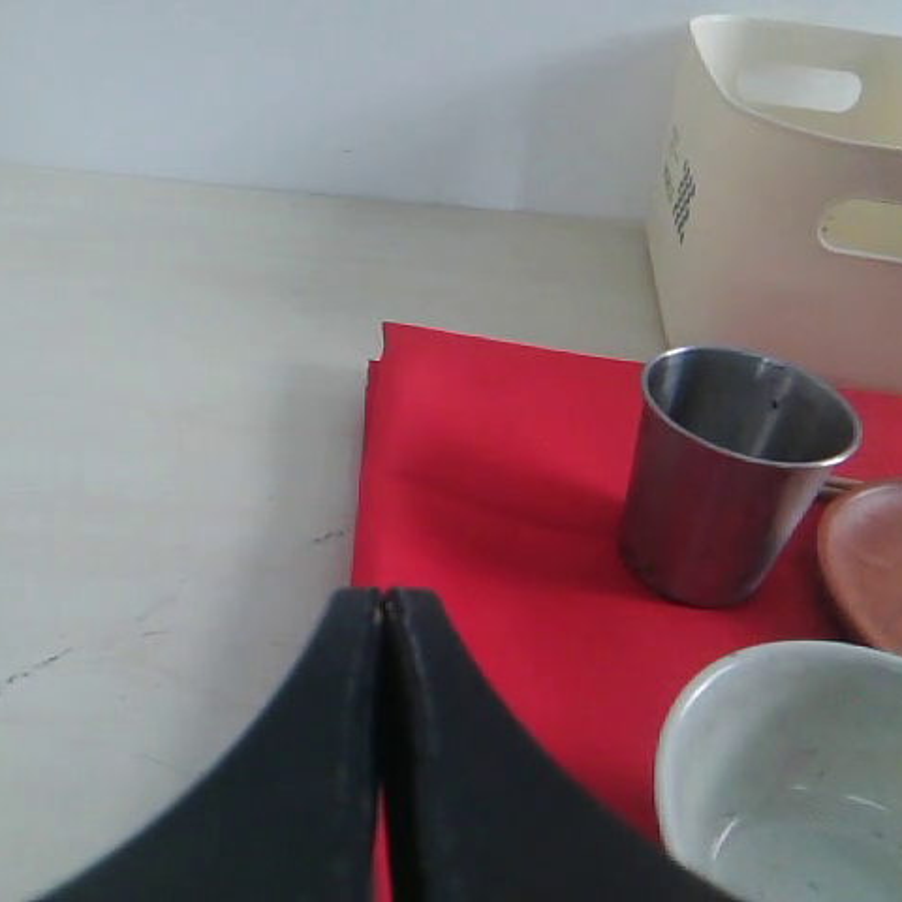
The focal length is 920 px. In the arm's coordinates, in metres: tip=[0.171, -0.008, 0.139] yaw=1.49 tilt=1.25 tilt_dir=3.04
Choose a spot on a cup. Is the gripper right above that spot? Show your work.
Cup: pixel (733, 470)
Spot straight below the gripper: below the picture
Gap right in the picture ≈ 0.126 m
Gap up in the picture ≈ 0.159 m
Picture right, in the arm's axes = (cos(yaw), sin(yaw)) = (cos(1.49), sin(1.49)) = (0.081, 0.997)
Picture up, in the arm's axes = (-sin(yaw), cos(yaw)) = (-0.997, 0.081)
Move = gap right · picture right + gap up · picture up = 0.126 · (0.081, 0.997) + 0.159 · (-0.997, 0.081) = (-0.148, 0.139) m
New position = tip + move = (0.171, -0.008) + (-0.148, 0.139) = (0.023, 0.131) m
Length of the move = √((-0.148)² + 0.139²) = 0.203 m
Lined up (within 0.02 m)? 0.203 ≥ 0.02, so no
